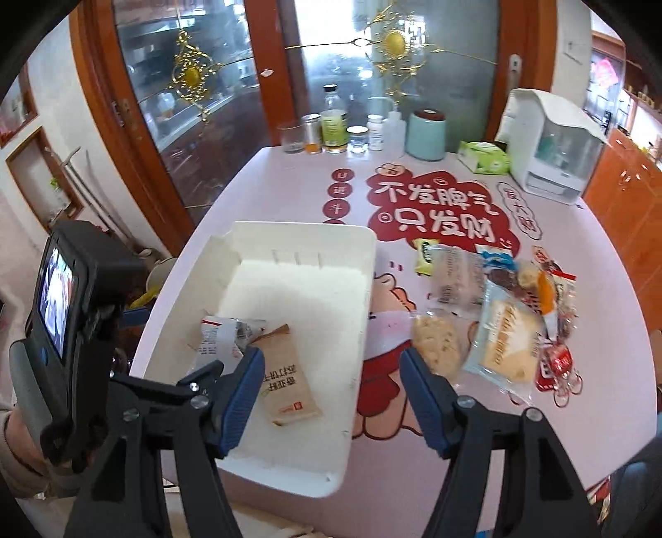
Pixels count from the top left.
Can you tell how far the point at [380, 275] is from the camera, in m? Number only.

0.386

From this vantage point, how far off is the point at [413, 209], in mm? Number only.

474

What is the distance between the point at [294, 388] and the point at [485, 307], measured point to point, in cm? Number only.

26.8

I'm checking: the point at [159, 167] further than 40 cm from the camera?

Yes

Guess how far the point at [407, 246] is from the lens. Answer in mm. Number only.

417

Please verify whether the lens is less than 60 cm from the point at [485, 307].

Yes

